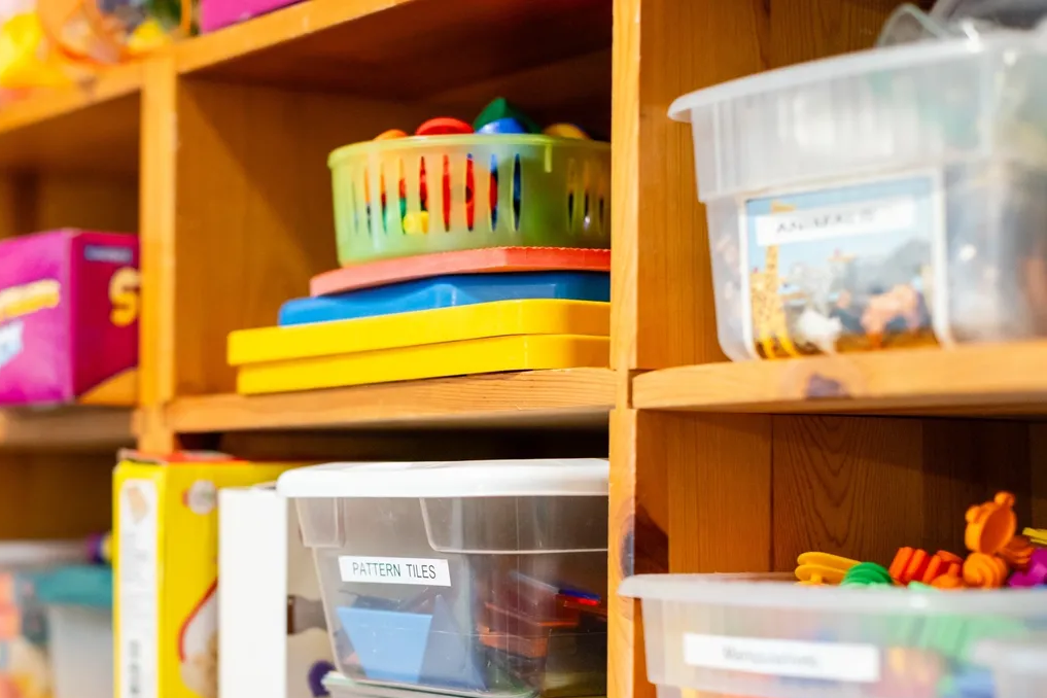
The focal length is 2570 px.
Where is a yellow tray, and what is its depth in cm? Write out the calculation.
Location: (419, 329)
Edges: (229, 347), (608, 311)
Size in pixels = √((608 − 229)² + (347 − 311)²) = 381 px
True size ≈ 30.5 cm
Depth = focal length × true size ÷ size in pixels = 2570 × 30.5 ÷ 381 = 205.7 cm
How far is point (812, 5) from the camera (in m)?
1.994
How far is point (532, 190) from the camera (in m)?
2.107
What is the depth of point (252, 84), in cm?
241.1
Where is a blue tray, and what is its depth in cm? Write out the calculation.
Location: (448, 295)
Edges: (282, 310), (608, 280)
Size in pixels = √((608 − 282)² + (310 − 280)²) = 327 px
True size ≈ 26.4 cm
Depth = focal length × true size ÷ size in pixels = 2570 × 26.4 ÷ 327 = 207.5 cm
